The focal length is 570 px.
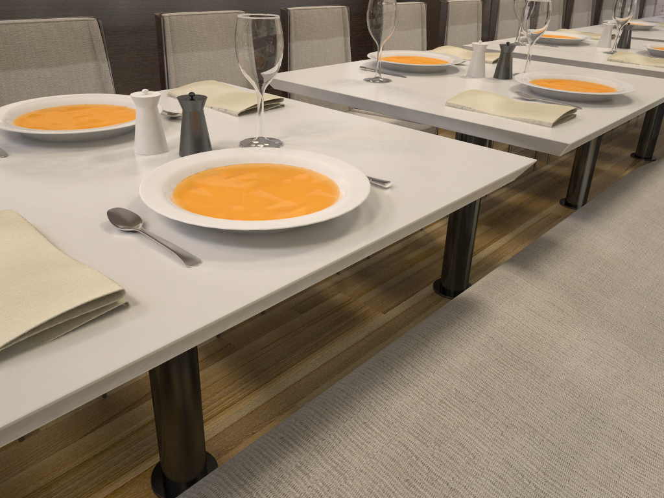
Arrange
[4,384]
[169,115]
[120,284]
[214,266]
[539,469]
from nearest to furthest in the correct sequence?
[4,384]
[120,284]
[214,266]
[539,469]
[169,115]

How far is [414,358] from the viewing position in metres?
0.91

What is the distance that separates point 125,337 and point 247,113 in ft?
2.79

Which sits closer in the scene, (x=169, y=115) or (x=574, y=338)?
(x=574, y=338)

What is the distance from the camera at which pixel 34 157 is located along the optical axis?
974 millimetres

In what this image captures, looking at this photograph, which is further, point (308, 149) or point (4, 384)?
point (308, 149)

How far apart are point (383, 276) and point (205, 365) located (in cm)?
78

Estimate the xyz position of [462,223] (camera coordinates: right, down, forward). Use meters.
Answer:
(0.44, -0.01, 1.94)

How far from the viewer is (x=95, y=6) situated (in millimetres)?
2709

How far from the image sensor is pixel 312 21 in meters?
2.33

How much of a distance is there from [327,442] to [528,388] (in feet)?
1.16

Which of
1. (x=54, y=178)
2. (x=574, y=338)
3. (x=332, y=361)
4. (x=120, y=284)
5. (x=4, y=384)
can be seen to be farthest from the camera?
(x=332, y=361)

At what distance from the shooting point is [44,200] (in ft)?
2.65

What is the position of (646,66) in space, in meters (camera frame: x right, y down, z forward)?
(1.16, -0.59, 2.13)

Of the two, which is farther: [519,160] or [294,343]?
[294,343]

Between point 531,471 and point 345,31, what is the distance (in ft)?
6.82

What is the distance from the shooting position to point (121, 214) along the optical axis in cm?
75

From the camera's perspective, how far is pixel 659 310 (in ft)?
3.82

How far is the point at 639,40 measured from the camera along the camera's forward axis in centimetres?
291

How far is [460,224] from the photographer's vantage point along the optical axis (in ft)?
6.38

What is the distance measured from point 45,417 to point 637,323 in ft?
3.43

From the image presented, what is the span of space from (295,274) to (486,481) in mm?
385

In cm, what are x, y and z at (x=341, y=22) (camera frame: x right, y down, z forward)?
(4, -87, 246)
